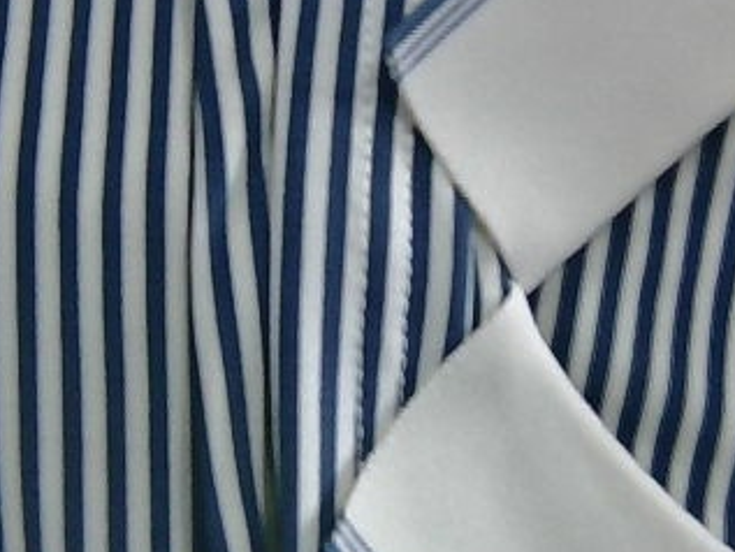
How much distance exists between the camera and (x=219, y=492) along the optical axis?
15.3cm

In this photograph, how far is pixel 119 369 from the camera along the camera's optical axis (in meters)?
0.157

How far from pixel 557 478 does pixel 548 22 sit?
0.067 meters

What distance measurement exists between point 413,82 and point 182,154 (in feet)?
0.117

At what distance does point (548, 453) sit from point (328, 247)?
0.045 meters

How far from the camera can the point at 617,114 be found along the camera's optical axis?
0.525 feet

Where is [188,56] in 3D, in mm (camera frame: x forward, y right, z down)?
(161, -27, -33)

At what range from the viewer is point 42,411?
155 mm

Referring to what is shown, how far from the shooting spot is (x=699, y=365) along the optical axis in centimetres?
16.5

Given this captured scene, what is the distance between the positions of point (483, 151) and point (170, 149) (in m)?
0.046

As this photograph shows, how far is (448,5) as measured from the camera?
0.514 feet

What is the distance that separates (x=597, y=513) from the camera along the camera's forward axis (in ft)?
0.518

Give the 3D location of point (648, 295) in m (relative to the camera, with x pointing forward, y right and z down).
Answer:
(0.165, 0.043, 0.003)

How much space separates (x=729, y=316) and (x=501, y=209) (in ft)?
0.131

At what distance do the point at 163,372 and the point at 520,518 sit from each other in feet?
0.186

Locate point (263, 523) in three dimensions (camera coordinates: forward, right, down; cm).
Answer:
(15.3, -1.5, 3.6)

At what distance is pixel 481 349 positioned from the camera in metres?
0.156

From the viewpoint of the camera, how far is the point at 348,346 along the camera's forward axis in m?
0.154
